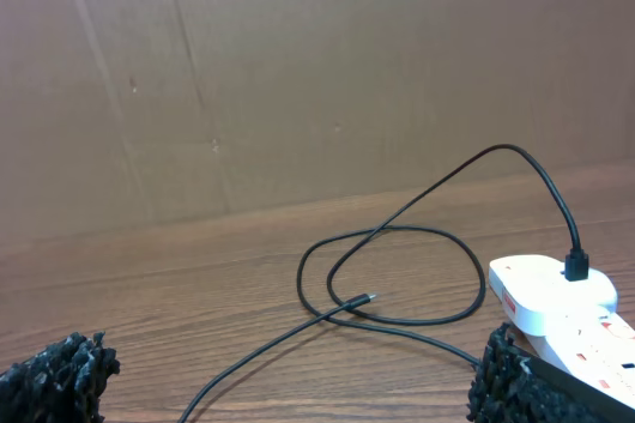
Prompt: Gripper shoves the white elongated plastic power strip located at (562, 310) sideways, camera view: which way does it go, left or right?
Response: right

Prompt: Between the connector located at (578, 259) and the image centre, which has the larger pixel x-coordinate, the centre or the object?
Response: the object

